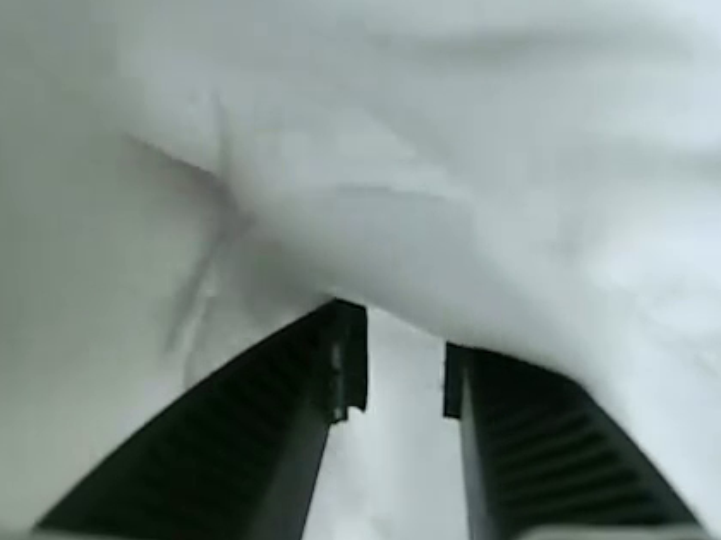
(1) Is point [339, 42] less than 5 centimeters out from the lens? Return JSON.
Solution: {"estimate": false}
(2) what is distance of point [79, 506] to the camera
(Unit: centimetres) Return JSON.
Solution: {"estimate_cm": 8.9}
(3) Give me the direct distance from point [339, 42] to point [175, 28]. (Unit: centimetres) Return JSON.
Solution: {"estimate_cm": 2.4}
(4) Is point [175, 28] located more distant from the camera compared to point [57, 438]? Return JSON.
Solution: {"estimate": false}
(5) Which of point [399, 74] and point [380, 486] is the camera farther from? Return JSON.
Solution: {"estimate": "point [380, 486]"}
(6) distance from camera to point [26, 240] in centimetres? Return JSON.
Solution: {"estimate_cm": 13.1}
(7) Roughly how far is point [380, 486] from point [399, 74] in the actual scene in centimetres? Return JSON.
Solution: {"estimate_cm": 7.7}
